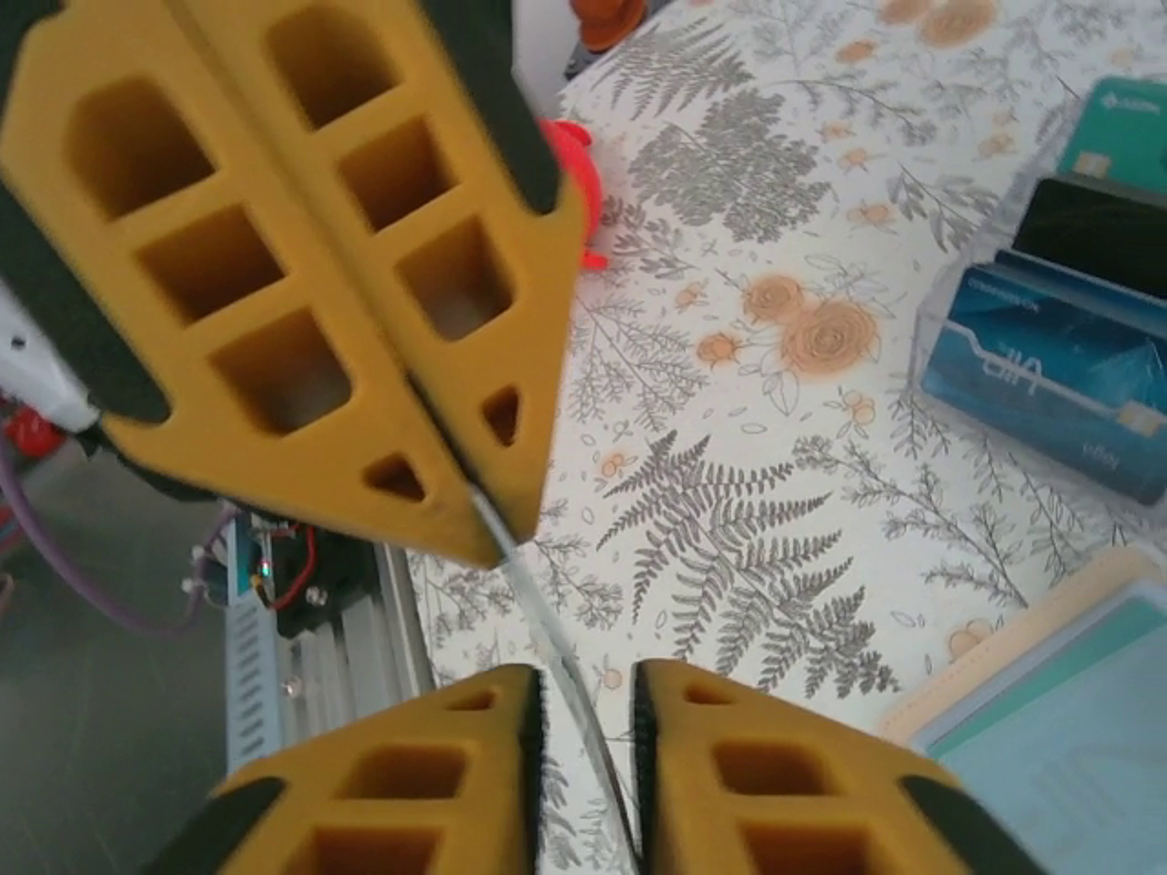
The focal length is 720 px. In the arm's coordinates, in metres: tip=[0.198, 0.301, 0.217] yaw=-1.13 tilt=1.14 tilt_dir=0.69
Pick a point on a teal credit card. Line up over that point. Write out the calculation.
Teal credit card: pixel (1120, 135)
Spot straight below the gripper: (869, 844)
Gap right in the image ≈ 0.146 m
Gap up in the image ≈ 0.209 m
Image right, in the arm's axes = (cos(yaw), sin(yaw)) = (cos(-1.13), sin(-1.13)) = (0.427, -0.904)
Image up, in the arm's axes = (-sin(yaw), cos(yaw)) = (0.904, 0.427)
Move = gap right × image right + gap up × image up = 0.146 × (0.427, -0.904) + 0.209 × (0.904, 0.427) = (0.251, -0.043) m
New position = tip + move = (0.198, 0.301) + (0.251, -0.043) = (0.449, 0.258) m
Distance to move = √(0.251² + (-0.043)²) = 0.255 m
Lined up before moving (within 0.02 m)? 0.255 ≥ 0.02, so no
